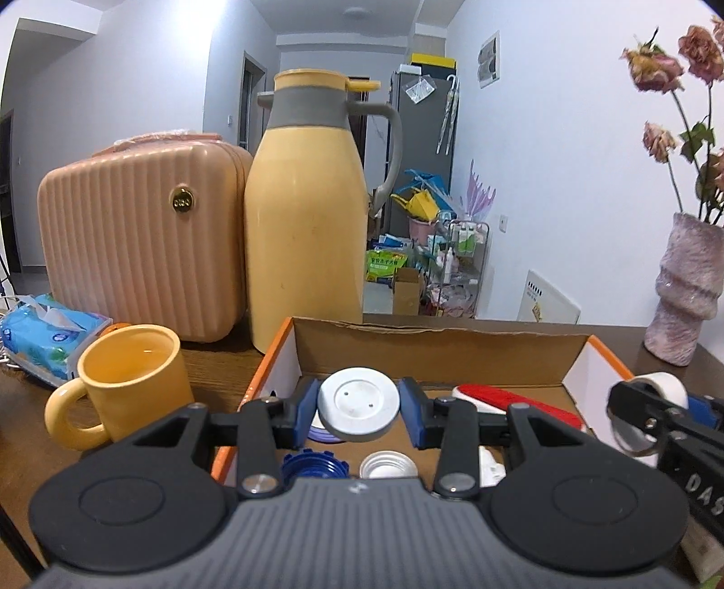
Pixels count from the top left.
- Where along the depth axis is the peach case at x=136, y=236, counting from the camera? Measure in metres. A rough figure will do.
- 0.31 meters
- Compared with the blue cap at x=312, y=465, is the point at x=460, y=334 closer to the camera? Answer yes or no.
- no
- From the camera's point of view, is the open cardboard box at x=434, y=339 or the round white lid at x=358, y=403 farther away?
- the open cardboard box
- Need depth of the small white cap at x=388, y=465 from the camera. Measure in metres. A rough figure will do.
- 0.22 meters
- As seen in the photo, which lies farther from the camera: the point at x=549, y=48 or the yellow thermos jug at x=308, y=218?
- the point at x=549, y=48
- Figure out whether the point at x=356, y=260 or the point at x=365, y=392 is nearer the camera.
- the point at x=365, y=392
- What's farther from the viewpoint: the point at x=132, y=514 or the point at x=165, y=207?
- the point at x=165, y=207
